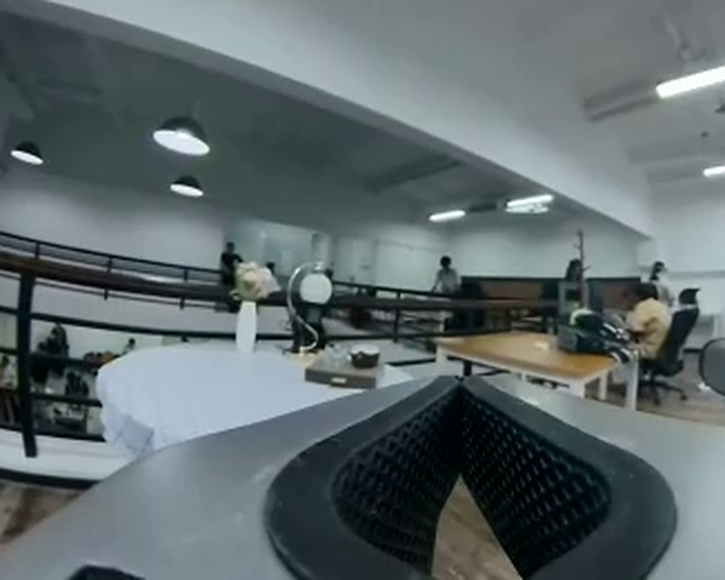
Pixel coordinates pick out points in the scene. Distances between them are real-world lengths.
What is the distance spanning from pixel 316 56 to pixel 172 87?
3.24 metres

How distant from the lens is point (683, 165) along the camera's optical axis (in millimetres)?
3604

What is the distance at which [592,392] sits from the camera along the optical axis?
2966 millimetres

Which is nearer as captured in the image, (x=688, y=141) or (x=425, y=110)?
(x=425, y=110)

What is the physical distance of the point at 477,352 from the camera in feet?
5.95

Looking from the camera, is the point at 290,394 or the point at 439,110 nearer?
the point at 290,394

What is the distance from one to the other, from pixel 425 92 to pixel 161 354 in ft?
7.12

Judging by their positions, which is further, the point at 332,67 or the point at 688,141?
the point at 688,141

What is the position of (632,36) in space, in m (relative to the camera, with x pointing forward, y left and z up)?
(1.950, -2.531, 2.407)

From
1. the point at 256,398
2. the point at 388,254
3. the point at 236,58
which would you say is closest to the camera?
the point at 256,398

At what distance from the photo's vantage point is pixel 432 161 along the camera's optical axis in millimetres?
5503

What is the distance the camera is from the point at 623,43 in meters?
2.08

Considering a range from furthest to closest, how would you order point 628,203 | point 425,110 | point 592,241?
point 592,241 > point 628,203 > point 425,110

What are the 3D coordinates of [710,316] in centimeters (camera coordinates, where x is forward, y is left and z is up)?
(359.8, -529.9, -75.9)

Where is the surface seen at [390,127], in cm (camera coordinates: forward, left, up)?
(210.0, -15.3, 108.7)

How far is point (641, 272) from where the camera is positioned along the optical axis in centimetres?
462.3

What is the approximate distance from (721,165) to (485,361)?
4822 mm

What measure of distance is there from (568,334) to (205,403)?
1794mm

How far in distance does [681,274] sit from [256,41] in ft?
21.32

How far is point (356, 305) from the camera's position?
198.7 cm

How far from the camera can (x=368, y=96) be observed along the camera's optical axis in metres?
1.88

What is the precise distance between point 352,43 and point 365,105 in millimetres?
447

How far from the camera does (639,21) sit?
1750 millimetres
